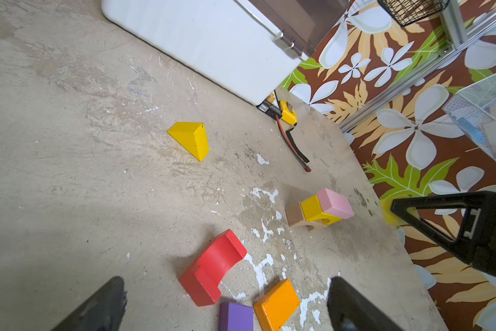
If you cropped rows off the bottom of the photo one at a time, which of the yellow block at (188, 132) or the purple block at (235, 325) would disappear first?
the purple block
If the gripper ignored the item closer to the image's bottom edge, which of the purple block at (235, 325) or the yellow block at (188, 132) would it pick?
the yellow block
